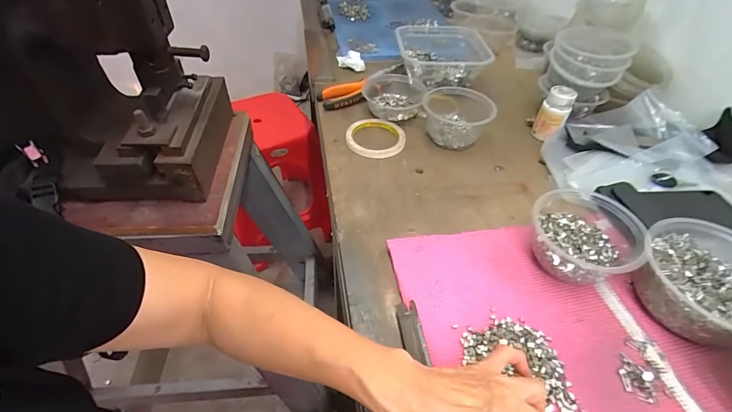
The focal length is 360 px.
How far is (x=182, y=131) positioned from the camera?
19.61 inches

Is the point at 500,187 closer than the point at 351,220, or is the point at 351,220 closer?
the point at 351,220

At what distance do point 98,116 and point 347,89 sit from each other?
386mm

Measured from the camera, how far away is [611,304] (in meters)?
0.391

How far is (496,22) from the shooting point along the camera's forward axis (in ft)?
2.918

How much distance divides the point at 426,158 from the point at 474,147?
0.087 meters

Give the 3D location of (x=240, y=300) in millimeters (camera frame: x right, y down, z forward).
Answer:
(-112, 85, 320)

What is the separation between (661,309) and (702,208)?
237 mm

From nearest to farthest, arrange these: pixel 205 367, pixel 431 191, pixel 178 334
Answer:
pixel 178 334, pixel 431 191, pixel 205 367

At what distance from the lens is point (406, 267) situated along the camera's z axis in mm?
412

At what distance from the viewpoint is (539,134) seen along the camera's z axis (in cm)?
59.9

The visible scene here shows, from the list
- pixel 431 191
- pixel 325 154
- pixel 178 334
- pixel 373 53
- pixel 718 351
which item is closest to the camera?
pixel 178 334

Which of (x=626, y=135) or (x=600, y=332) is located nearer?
(x=600, y=332)

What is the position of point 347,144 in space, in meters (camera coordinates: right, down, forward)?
(-0.030, -0.098, 0.574)

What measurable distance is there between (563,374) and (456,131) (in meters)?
0.386

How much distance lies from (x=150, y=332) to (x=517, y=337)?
32.8cm

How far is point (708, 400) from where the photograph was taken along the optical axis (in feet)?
1.082

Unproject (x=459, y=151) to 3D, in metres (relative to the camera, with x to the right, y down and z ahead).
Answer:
(0.153, -0.090, 0.584)

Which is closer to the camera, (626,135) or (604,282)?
(604,282)

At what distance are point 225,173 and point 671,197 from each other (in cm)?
66.6

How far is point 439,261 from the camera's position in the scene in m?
0.419

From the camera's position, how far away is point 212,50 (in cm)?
171.7

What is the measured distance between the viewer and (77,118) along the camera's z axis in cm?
47.1
